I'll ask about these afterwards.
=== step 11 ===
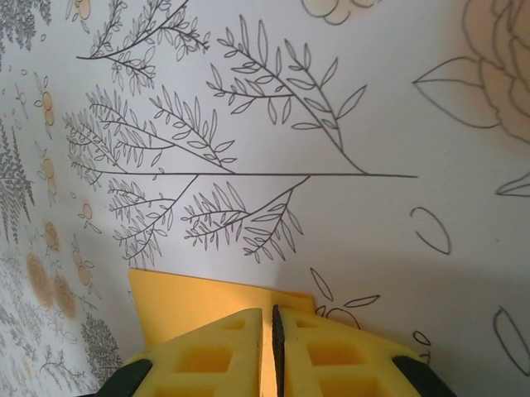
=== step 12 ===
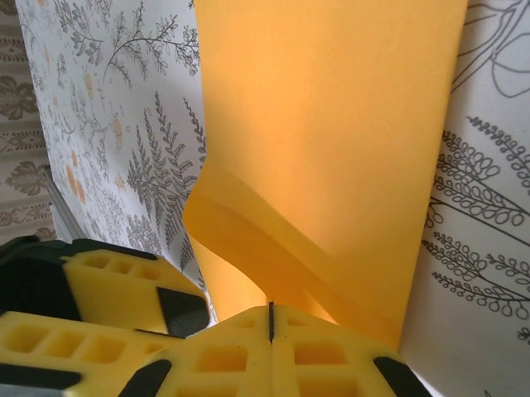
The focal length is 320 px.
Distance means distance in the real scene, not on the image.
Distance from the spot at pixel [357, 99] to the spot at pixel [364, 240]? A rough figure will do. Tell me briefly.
roughly 0.04 m

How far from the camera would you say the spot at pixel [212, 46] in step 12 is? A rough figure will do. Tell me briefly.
0.11 m.

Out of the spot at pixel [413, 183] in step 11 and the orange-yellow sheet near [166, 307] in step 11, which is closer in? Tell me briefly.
The spot at pixel [413, 183] in step 11 is closest.

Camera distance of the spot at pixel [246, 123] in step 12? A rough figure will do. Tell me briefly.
I'd estimate 0.11 m.

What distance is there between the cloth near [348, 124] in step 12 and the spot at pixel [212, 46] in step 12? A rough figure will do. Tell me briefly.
I get 0.06 m.

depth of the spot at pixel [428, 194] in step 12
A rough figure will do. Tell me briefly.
About 0.07 m.

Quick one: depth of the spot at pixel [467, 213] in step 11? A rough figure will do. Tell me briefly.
Roughly 0.06 m.

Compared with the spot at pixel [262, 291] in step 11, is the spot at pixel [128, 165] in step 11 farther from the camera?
Yes

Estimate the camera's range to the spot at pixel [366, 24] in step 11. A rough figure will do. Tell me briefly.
It's about 0.06 m away.

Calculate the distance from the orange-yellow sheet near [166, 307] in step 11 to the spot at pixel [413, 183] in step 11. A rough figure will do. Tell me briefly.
Estimated: 0.11 m.

